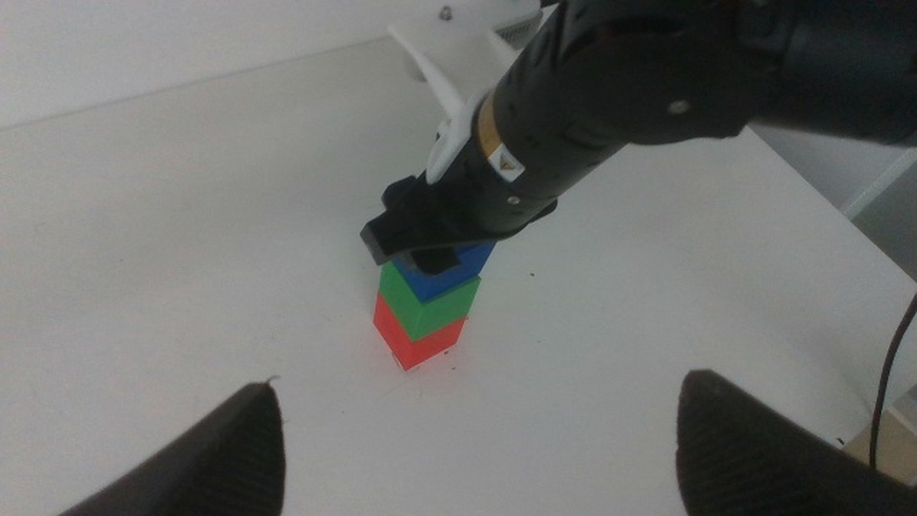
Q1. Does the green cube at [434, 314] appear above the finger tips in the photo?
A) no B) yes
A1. B

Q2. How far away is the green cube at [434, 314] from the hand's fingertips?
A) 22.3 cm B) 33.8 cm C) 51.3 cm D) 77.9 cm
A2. B

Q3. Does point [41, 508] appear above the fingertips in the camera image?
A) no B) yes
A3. A

